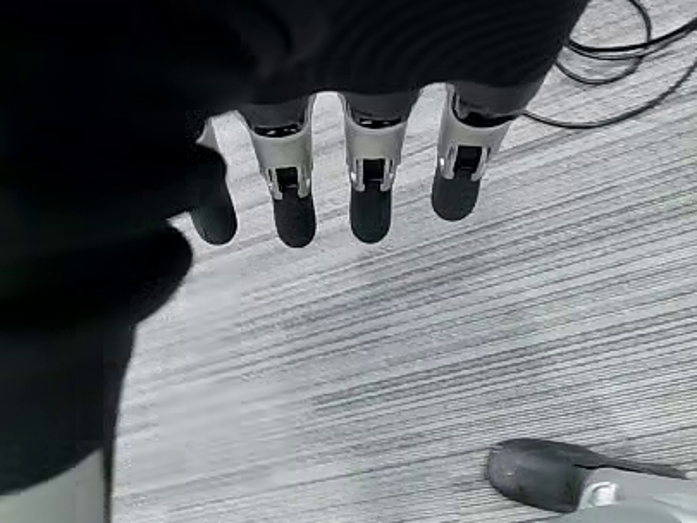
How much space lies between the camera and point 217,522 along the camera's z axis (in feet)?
2.227

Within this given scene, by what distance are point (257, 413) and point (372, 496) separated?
0.562 ft

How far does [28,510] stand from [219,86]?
6.0 cm

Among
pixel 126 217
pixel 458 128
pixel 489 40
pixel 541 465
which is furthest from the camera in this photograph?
pixel 541 465

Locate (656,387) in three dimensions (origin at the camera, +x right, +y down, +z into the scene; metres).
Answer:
(0.312, 0.129, 0.570)

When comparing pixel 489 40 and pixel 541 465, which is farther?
pixel 541 465

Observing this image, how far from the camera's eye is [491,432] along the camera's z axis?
601mm

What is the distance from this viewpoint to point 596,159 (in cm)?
62.0

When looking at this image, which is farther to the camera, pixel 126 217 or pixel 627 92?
pixel 627 92

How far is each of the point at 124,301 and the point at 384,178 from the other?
14.0cm

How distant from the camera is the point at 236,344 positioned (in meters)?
0.701

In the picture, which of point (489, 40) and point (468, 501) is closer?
point (489, 40)

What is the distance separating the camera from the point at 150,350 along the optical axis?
736 mm

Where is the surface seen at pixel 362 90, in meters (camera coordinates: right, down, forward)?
(0.002, -0.028, 0.090)

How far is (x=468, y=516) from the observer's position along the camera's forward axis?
0.596 meters

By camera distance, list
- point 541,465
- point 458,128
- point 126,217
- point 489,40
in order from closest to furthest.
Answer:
1. point 126,217
2. point 489,40
3. point 458,128
4. point 541,465

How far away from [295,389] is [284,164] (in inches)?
21.20

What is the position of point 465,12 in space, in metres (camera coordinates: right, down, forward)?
(0.016, -0.034, 0.076)

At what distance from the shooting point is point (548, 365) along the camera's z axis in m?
0.596

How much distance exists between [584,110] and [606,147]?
0.049 metres

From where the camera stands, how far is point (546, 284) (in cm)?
61.0

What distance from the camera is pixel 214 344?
711mm

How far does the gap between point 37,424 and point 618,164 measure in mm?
655
